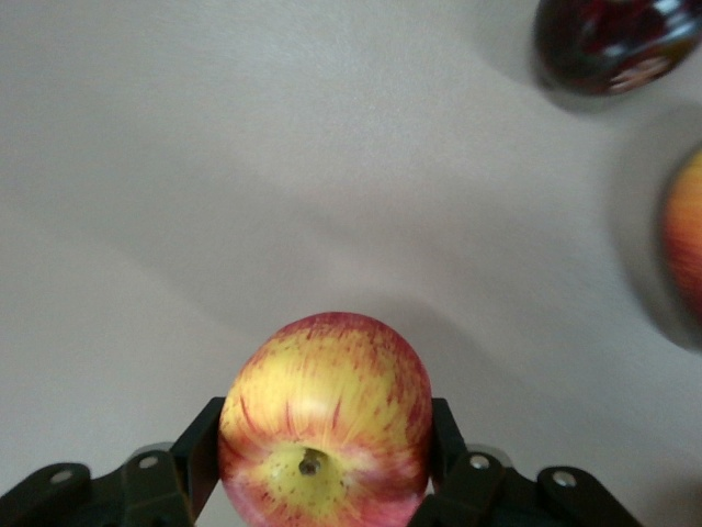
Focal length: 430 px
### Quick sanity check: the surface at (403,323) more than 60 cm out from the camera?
no

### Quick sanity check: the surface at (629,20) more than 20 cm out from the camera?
no

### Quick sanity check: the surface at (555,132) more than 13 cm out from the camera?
yes

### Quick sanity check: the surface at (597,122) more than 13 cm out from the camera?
yes

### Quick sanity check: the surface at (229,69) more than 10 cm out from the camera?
yes

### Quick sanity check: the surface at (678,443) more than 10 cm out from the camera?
yes

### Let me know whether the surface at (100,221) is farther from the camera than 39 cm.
no

